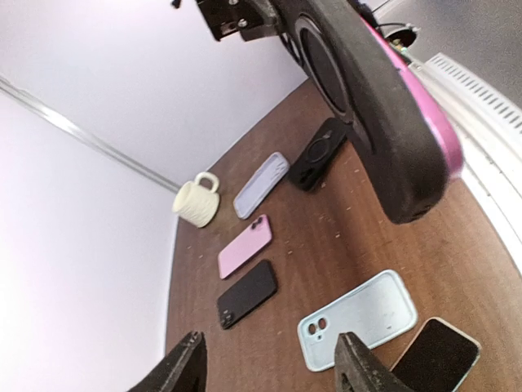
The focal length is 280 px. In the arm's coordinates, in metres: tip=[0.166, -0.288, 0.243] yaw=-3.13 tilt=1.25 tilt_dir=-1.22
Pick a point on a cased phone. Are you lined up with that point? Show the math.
Cased phone: pixel (441, 355)
Spot straight below the gripper: (428, 358)
Gap right in the image ~ 0.014 m
Gap up in the image ~ -0.001 m
Image right, in the arm's axes = (cos(yaw), sin(yaw)) = (cos(-3.13), sin(-3.13)) = (-1.000, -0.012)
Image up, in the arm's axes = (-sin(yaw), cos(yaw)) = (0.012, -1.000)
Move = gap right * image right + gap up * image up = 0.014 * (-1.000, -0.012) + (-0.001) * (0.012, -1.000) = (-0.014, 0.001) m
New position = tip + move = (0.166, -0.288) + (-0.014, 0.001) = (0.152, -0.287) m
Length of the move = sqrt((-0.014)**2 + 0.001**2) = 0.014 m
Lined up (within 0.02 m)? 0.014 < 0.02, so yes
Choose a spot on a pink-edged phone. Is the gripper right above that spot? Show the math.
Pink-edged phone: pixel (256, 236)
Spot straight below the gripper: (428, 358)
Gap right in the image ~ -0.252 m
Gap up in the image ~ 0.261 m
Image right, in the arm's axes = (cos(yaw), sin(yaw)) = (cos(-3.13), sin(-3.13)) = (-1.000, -0.012)
Image up, in the arm's axes = (-sin(yaw), cos(yaw)) = (0.012, -1.000)
Move = gap right * image right + gap up * image up = -0.252 * (-1.000, -0.012) + 0.261 * (0.012, -1.000) = (0.255, -0.258) m
New position = tip + move = (0.166, -0.288) + (0.255, -0.258) = (0.421, -0.546) m
Length of the move = sqrt(0.255**2 + (-0.258)**2) = 0.363 m
Lined up (within 0.02 m)? 0.363 >= 0.02, so no
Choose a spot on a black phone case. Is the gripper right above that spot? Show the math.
Black phone case: pixel (256, 286)
Spot straight below the gripper: (428, 358)
Gap right in the image ~ -0.251 m
Gap up in the image ~ 0.161 m
Image right, in the arm's axes = (cos(yaw), sin(yaw)) = (cos(-3.13), sin(-3.13)) = (-1.000, -0.012)
Image up, in the arm's axes = (-sin(yaw), cos(yaw)) = (0.012, -1.000)
Move = gap right * image right + gap up * image up = -0.251 * (-1.000, -0.012) + 0.161 * (0.012, -1.000) = (0.253, -0.158) m
New position = tip + move = (0.166, -0.288) + (0.253, -0.158) = (0.419, -0.446) m
Length of the move = sqrt(0.253**2 + (-0.158)**2) = 0.298 m
Lined up (within 0.02 m)? 0.298 >= 0.02, so no
